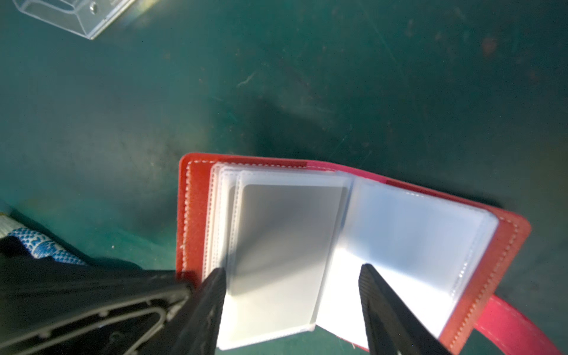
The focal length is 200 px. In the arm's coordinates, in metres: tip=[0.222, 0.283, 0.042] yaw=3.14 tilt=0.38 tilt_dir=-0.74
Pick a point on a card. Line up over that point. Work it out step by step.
Card: pixel (288, 234)
Spot straight below the gripper: (296, 277)
Error right in the image: about -0.003 m
Error up in the image: about 0.023 m
Image right, in the arm's axes = (cos(yaw), sin(yaw)) = (cos(3.14), sin(3.14)) = (-1.000, 0.002)
Image up, in the arm's axes = (-sin(yaw), cos(yaw)) = (-0.002, -1.000)
Move = error right * image right + error up * image up = -0.003 * (-1.000, 0.002) + 0.023 * (-0.002, -1.000) = (0.003, -0.023) m
New position = tip + move = (0.222, 0.283) + (0.003, -0.023) = (0.225, 0.260) m
Distance to move = sqrt(0.003^2 + (-0.023)^2) = 0.023 m
Lined up already (within 0.02 m)? 0.023 >= 0.02, so no
